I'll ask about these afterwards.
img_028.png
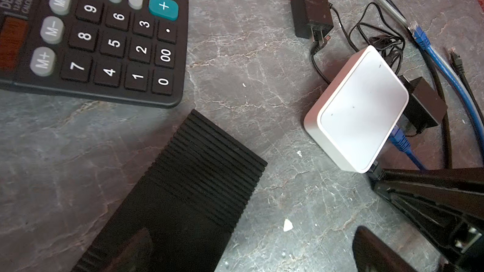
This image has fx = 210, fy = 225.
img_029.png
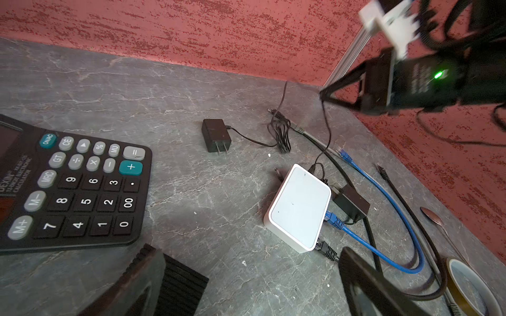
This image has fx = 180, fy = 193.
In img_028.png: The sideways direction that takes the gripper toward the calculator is left.
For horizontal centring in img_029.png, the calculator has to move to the right.
